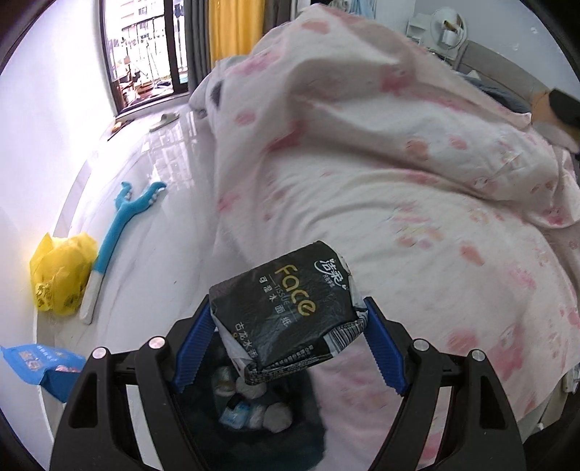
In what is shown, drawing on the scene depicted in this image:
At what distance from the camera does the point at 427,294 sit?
0.138 m

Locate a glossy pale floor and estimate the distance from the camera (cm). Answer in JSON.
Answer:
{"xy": [163, 225], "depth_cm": 72.6}

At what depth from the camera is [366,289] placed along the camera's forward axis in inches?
6.07

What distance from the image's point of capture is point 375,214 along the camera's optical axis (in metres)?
0.182

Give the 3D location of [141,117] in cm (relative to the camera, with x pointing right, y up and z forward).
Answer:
(-126.0, 104.9, 138.9)

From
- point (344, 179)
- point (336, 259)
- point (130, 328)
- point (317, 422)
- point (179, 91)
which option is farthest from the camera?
point (179, 91)

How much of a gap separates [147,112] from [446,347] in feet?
7.282

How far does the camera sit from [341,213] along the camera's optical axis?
0.190 metres

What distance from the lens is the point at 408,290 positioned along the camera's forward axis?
0.469ft

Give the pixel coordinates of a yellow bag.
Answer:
(60,275)

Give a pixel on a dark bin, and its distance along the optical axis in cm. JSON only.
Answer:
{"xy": [253, 427], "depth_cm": 37.4}

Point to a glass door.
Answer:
(144, 54)

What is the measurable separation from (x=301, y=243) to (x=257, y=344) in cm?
12.6

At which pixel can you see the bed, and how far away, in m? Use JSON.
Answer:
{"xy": [416, 225], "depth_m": 0.172}

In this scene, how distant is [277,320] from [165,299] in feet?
1.985

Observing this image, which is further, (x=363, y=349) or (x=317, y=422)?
(x=317, y=422)

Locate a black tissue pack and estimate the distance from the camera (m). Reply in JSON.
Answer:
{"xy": [286, 308], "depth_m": 0.097}

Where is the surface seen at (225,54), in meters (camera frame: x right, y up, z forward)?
(-0.468, 1.394, 1.186)

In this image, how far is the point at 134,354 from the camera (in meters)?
0.065

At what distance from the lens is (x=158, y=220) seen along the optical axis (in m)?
0.736

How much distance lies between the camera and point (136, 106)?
1453 mm

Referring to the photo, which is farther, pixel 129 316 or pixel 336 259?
pixel 129 316

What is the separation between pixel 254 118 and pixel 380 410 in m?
0.286
